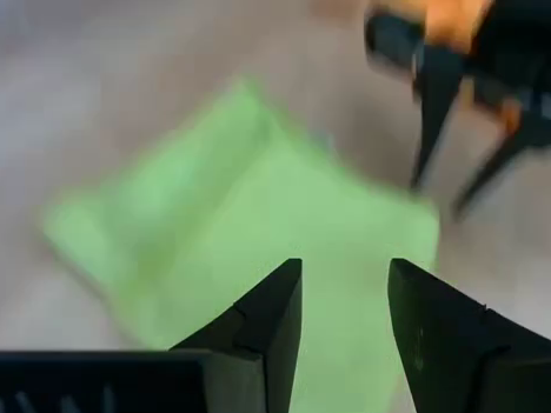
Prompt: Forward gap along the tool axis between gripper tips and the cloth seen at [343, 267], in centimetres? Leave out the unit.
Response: 9.9

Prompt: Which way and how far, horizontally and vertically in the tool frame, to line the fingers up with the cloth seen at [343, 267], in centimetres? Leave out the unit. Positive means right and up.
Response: 0.8, -4.9

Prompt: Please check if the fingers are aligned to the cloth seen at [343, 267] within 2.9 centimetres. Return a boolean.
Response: False

